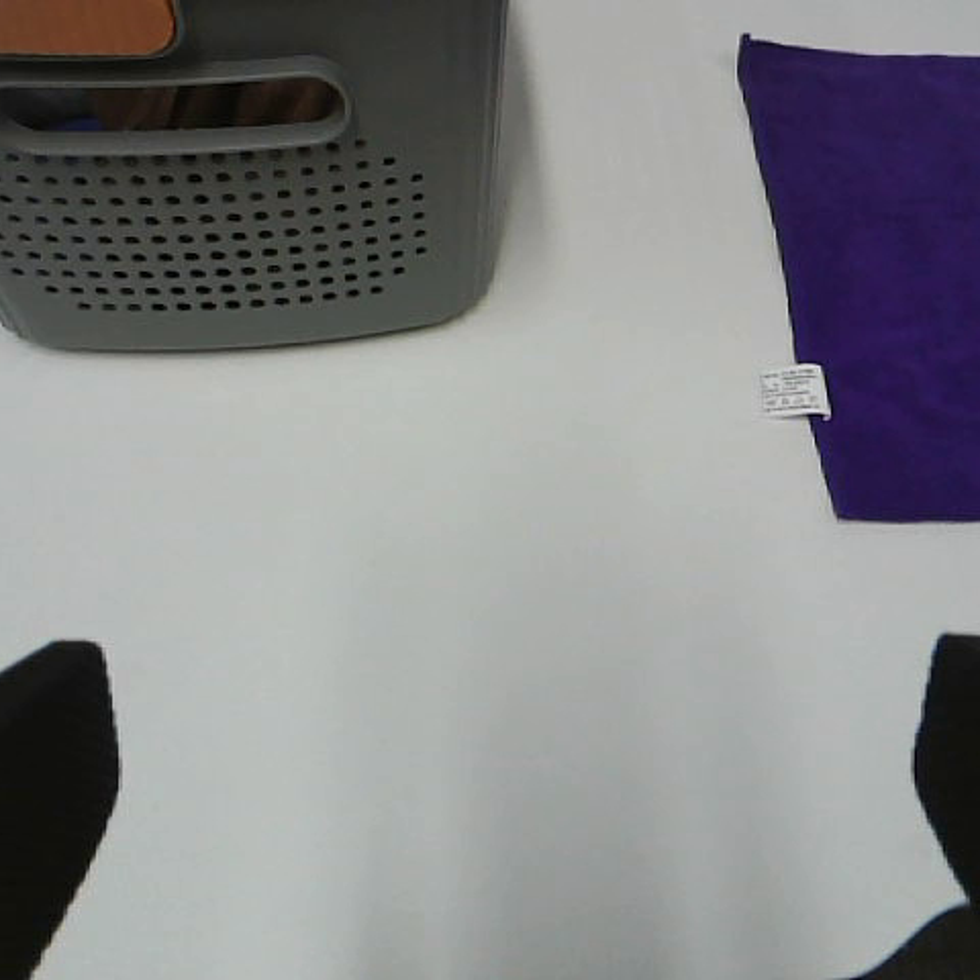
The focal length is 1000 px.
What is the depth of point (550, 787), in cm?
35.9
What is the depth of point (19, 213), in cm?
37.5
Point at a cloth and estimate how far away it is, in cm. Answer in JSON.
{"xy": [974, 209], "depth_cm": 53.3}
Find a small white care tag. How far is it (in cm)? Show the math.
Position in the image: (793, 388)
Edges: (762, 390), (825, 390)
Size in the image = 825 - 762 = 63 px
Actual size ~ 2.8 cm
Depth = focal length * actual size / size in the image = 1000 * 2.8 / 63 = 44.4 cm
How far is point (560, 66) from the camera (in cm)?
59.1
